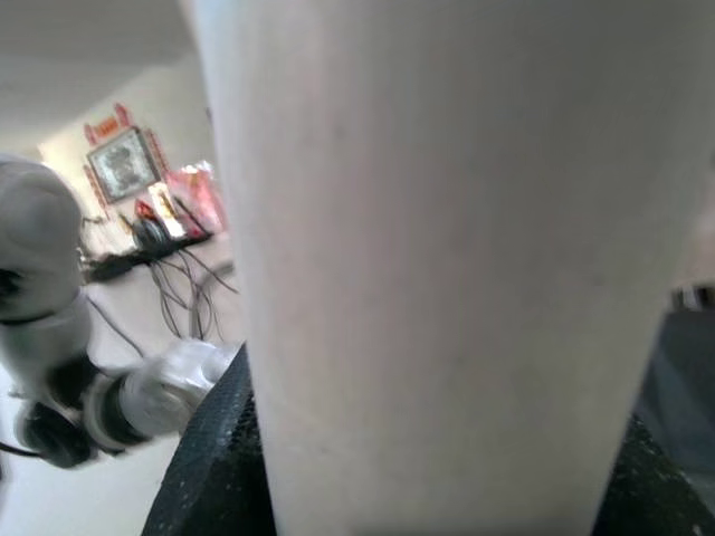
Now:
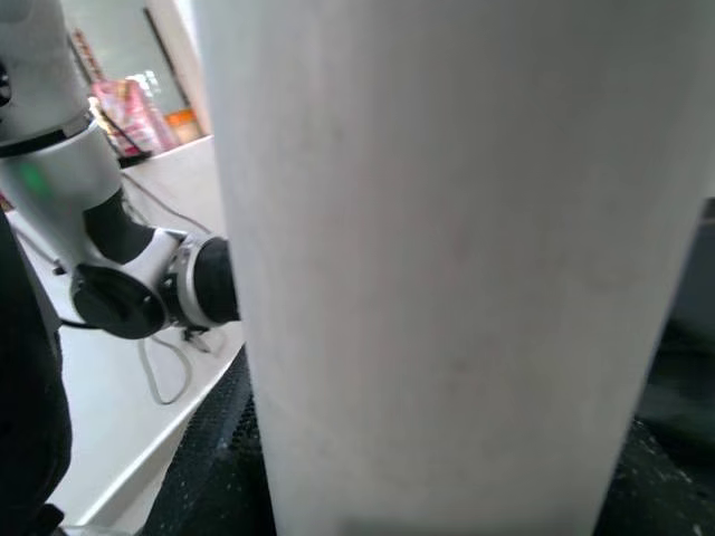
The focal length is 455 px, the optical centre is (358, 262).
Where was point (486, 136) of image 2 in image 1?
out of view
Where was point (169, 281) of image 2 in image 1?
hidden
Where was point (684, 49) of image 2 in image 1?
out of view
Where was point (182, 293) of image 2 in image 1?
hidden
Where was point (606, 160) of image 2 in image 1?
out of view
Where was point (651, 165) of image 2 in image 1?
out of view
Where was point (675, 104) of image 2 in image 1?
out of view
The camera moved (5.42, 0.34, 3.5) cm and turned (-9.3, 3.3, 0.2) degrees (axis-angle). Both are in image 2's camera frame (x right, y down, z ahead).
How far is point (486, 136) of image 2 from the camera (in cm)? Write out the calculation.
In image 1: out of view, so can't triangulate
Depth ≈ 4.7 cm
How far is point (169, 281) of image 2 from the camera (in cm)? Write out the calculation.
In image 1: hidden, so can't triangulate
Depth ≈ 32.7 cm
